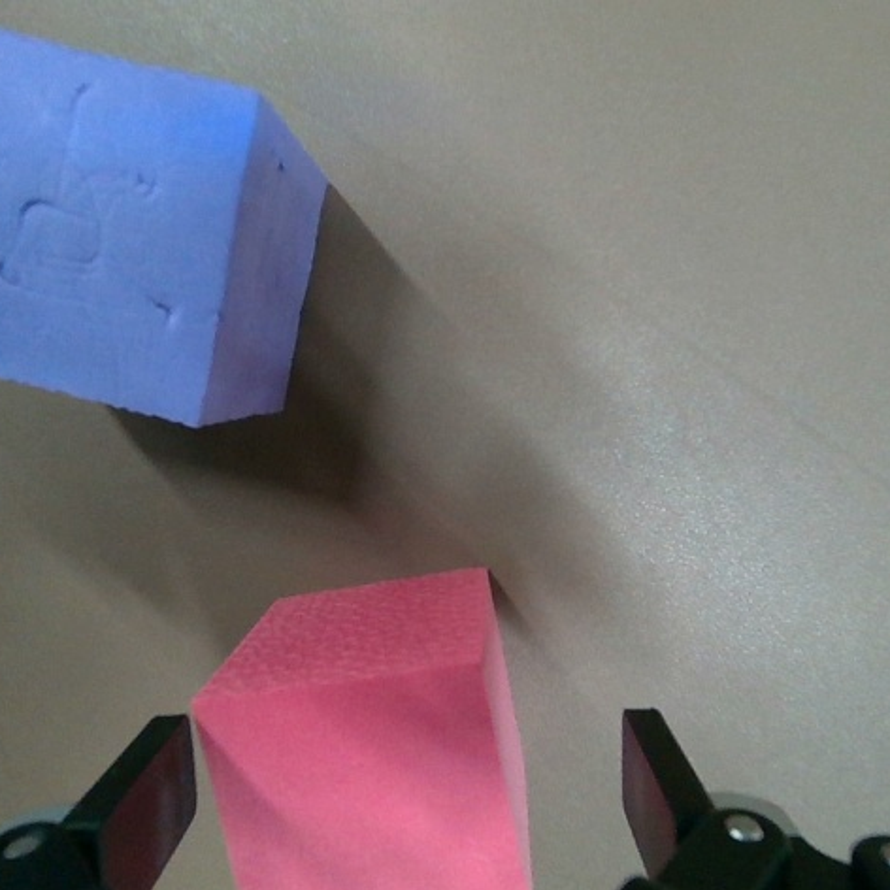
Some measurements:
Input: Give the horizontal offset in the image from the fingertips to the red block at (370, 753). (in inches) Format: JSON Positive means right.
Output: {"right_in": -0.2}
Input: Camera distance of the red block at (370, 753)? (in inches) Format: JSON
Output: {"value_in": 5.3}
